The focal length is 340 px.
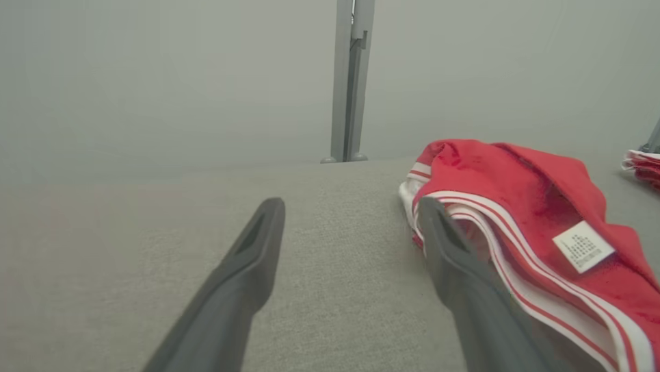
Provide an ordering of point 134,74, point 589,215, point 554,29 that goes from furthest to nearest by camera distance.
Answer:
point 554,29
point 134,74
point 589,215

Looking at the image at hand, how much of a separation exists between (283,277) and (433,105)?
1.995 feet

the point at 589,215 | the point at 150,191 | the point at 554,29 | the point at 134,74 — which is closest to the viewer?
the point at 589,215

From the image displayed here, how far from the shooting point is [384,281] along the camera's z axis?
0.25m

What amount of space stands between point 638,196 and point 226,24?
2.142 ft

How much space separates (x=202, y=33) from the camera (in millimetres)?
568

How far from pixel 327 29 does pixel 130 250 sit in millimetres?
496

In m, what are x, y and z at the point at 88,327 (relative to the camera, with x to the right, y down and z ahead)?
(-0.144, 0.084, 0.214)

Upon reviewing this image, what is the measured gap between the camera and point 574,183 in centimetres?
22.5

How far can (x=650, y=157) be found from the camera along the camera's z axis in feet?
1.29

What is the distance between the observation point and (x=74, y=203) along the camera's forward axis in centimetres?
34.1

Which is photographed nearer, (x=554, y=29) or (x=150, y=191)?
(x=150, y=191)

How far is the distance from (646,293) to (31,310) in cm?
36.7

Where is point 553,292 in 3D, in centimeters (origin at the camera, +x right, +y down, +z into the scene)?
(13.2, 6.3, 19.4)

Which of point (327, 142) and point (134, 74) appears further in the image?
point (327, 142)

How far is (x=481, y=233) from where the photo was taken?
0.714 feet

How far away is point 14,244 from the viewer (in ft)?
0.93

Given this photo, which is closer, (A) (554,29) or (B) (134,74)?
(B) (134,74)

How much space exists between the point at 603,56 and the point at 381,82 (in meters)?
0.58

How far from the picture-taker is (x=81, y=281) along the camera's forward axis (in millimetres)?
247

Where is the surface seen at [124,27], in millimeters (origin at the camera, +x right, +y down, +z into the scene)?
(-330, -254, 540)

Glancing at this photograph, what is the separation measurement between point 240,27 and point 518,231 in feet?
1.79

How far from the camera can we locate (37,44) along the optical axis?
20.69 inches
